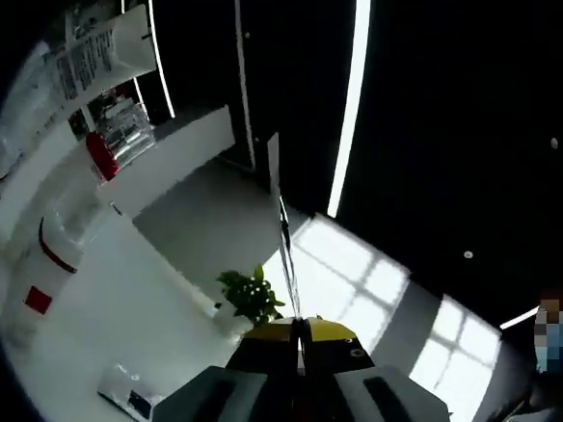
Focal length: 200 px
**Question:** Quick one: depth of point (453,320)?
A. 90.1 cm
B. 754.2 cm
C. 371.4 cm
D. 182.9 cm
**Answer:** D. 182.9 cm

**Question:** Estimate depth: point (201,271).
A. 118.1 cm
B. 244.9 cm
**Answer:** B. 244.9 cm

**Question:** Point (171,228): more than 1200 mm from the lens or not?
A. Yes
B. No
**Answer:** A. Yes

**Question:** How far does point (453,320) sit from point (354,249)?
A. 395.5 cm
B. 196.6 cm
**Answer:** B. 196.6 cm

